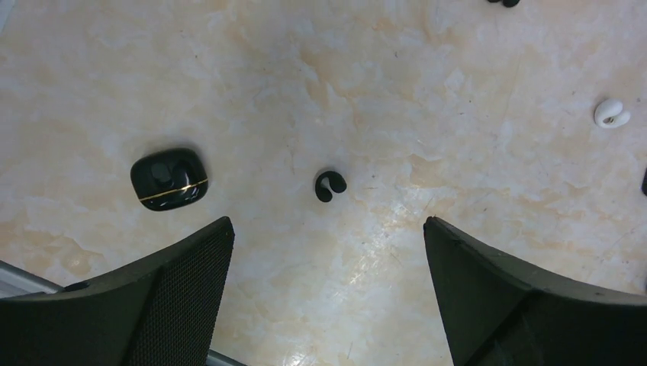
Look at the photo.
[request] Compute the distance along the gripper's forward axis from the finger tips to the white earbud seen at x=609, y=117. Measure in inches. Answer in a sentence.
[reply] Looking down the gripper's axis, the fingertips are behind the white earbud seen at x=609, y=117 by 5.8 in.
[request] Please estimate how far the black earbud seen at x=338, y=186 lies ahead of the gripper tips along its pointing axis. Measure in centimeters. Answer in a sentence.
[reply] The approach depth from the fingertips to the black earbud seen at x=338, y=186 is about 9.1 cm.
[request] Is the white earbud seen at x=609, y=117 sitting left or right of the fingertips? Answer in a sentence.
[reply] Compared with the jaws, the white earbud seen at x=609, y=117 is off to the right.
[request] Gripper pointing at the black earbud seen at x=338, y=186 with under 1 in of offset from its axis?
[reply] No
